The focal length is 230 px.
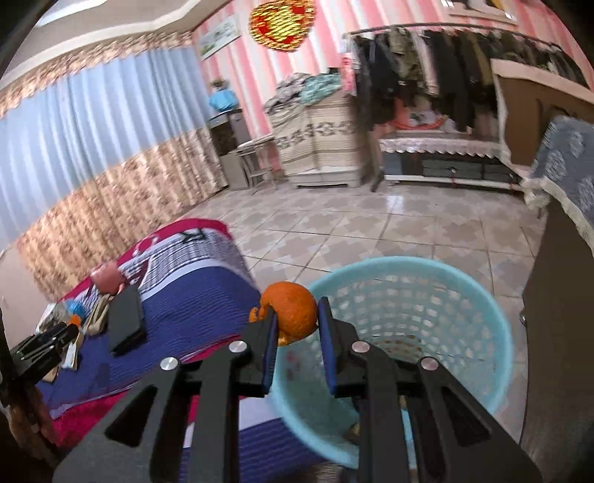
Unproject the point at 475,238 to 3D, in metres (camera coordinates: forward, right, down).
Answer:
(0.953, 0.947, -0.025)

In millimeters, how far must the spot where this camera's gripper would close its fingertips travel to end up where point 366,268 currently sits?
178

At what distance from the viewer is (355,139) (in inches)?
67.54

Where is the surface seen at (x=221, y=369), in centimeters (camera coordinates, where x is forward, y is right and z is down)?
(6.2, -2.4, 4.0)

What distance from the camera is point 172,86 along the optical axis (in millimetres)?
2066

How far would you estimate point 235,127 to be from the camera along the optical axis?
247.0 cm

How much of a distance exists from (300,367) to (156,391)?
21.7 cm

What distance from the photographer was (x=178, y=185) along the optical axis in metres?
2.510

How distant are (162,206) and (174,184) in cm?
31.2

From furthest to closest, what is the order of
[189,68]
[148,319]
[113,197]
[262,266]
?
[189,68]
[113,197]
[262,266]
[148,319]

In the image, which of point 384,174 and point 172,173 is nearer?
point 384,174

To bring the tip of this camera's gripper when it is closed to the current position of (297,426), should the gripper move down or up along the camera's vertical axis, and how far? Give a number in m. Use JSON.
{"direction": "down", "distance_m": 0.105}

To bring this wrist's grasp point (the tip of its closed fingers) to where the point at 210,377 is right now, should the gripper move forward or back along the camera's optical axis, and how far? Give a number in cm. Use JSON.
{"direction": "back", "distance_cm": 7.2}

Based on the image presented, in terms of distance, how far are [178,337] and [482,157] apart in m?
1.978

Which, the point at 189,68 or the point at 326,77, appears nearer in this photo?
the point at 326,77

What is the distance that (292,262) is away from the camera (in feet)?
3.982

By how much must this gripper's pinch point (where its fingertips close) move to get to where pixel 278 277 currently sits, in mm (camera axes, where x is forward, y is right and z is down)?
(1010, -101, 133)

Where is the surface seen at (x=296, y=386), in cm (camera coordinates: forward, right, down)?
(20.2, -0.2, 14.7)

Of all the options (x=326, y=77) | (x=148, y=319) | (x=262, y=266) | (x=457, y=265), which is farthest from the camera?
(x=326, y=77)

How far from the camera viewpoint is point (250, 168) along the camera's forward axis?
267.5 centimetres

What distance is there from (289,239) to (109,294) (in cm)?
114.4

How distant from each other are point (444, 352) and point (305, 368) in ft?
0.680

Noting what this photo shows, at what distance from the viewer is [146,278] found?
1.298 feet

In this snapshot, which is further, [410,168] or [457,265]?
[410,168]

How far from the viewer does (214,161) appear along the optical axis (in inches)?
111.61

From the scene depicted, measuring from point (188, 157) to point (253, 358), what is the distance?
3033 millimetres

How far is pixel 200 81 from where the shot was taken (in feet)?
7.781
